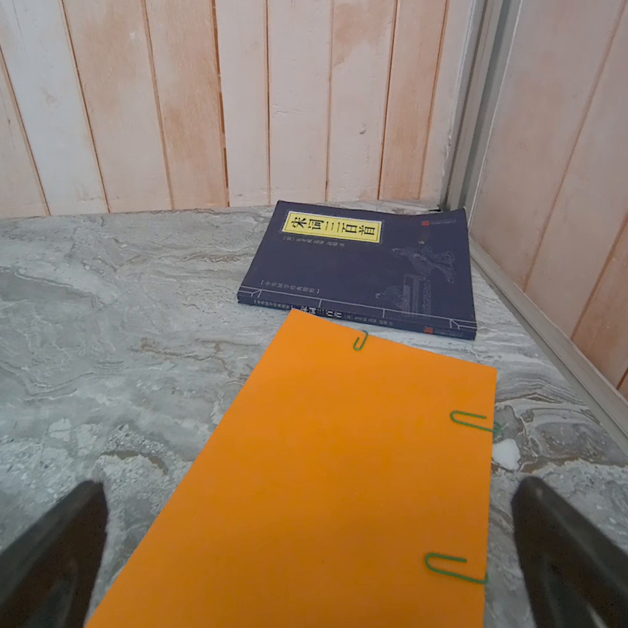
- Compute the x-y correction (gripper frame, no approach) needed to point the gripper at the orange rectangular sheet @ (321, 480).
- You'd move 0.3cm right and 10.7cm down.
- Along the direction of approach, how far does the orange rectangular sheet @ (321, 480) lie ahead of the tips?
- Looks like 8.9cm.
